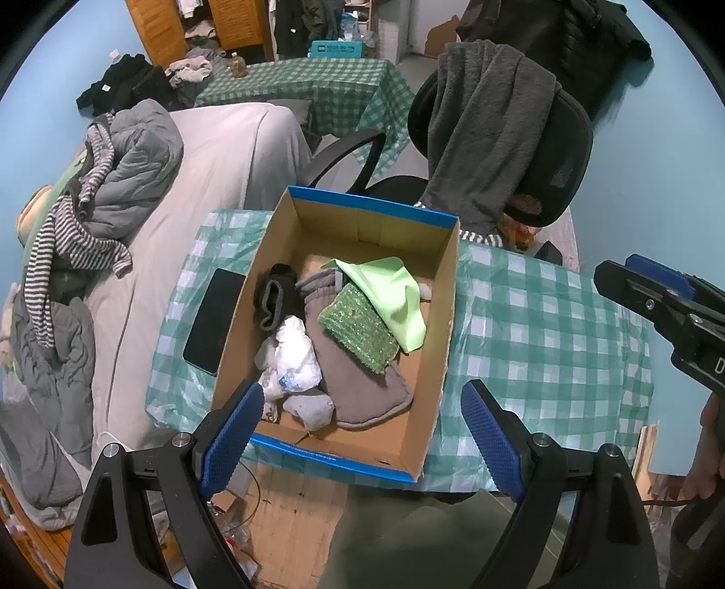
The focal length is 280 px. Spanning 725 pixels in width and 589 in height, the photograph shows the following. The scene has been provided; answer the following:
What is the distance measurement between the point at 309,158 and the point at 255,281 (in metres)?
1.185

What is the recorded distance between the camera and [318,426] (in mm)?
315

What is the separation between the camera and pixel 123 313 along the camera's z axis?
25.77 inches

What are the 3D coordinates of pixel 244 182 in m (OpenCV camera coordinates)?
(-0.403, -0.426, 0.836)

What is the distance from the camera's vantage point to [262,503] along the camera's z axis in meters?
0.882

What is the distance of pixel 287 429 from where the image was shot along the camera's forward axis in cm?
33.3

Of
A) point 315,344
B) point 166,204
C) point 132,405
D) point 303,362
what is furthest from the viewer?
point 166,204

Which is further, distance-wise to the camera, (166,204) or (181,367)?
(166,204)

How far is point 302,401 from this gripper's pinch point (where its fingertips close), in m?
0.209

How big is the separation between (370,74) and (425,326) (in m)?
1.490

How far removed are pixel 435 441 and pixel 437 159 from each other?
65.0 centimetres

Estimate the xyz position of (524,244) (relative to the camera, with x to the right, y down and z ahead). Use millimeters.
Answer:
(611, -227, 889)

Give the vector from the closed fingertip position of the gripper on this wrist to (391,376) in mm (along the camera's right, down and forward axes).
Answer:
(38, 55, 211)

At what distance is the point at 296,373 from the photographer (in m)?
0.304

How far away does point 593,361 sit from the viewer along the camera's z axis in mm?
366

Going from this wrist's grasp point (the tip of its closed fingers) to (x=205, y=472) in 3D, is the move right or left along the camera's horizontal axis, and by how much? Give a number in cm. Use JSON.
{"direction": "left", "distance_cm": 4.6}

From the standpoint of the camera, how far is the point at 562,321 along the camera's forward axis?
390 millimetres

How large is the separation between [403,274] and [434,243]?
6.3 centimetres

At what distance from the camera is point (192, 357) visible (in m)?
0.368

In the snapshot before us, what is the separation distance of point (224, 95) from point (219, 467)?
1.843 meters

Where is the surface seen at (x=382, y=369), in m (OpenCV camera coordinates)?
(0.025, 0.077, 0.329)

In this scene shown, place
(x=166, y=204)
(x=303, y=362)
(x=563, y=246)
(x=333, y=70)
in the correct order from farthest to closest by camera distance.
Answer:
1. (x=333, y=70)
2. (x=563, y=246)
3. (x=166, y=204)
4. (x=303, y=362)

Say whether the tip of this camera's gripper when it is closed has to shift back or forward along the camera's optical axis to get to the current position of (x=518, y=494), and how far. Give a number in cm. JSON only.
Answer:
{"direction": "back", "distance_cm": 7.3}

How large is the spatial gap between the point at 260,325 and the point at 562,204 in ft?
2.120

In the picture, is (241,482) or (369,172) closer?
(369,172)

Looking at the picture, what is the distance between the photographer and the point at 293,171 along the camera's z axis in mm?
1108

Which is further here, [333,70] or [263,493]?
[333,70]
